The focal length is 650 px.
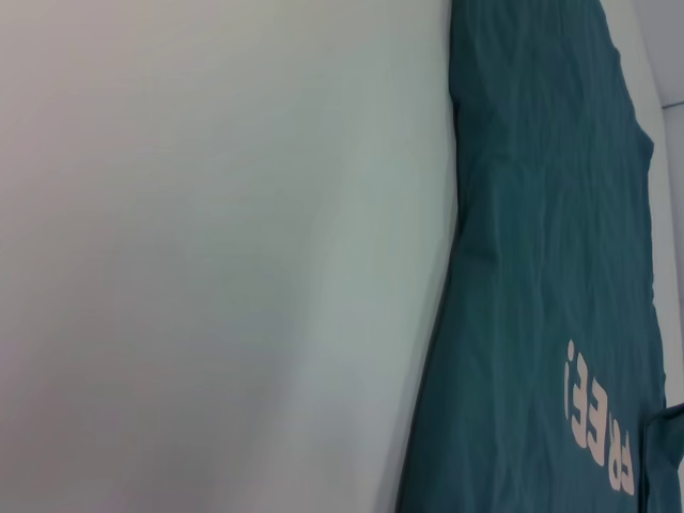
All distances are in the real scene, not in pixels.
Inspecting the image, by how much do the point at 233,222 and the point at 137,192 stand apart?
0.03 m

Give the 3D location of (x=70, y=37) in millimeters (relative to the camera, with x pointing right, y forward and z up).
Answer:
(-51, 126, 43)

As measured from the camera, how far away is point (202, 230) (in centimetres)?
14.9

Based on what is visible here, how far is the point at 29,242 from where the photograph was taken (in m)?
0.11

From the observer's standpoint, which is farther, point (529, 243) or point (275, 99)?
point (529, 243)

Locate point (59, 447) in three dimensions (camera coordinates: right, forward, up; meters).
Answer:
(-0.047, 0.112, -0.032)

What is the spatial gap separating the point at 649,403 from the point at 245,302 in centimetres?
55.6

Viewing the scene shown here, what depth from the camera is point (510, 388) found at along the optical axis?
0.29 m

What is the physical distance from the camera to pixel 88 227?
123 millimetres

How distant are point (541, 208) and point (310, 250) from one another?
23.6cm

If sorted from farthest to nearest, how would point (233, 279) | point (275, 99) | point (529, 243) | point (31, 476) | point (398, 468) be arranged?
point (529, 243), point (398, 468), point (275, 99), point (233, 279), point (31, 476)

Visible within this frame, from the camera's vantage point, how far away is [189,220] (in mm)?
146

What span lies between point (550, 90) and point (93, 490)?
0.42 metres

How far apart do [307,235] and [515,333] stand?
0.15m

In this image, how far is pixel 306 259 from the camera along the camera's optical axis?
0.18 metres

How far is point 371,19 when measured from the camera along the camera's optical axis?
0.24 metres

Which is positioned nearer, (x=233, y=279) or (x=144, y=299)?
(x=144, y=299)

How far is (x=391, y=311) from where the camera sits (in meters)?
0.22

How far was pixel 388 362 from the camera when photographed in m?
0.21

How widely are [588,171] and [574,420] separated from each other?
0.23m

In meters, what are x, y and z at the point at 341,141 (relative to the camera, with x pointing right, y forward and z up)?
(0.002, 0.209, 0.038)

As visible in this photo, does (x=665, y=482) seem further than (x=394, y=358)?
Yes

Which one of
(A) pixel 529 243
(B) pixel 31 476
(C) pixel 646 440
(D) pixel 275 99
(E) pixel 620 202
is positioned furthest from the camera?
(E) pixel 620 202
